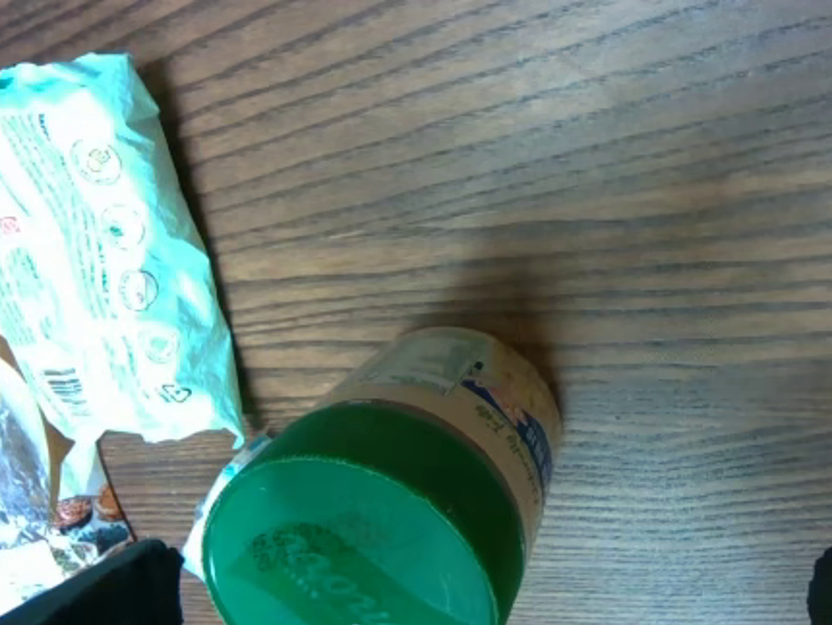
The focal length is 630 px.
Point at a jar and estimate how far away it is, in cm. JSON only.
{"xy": [368, 535], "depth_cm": 12.2}
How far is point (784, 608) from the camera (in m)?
0.201
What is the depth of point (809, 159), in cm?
15.7
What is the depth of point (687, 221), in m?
0.169
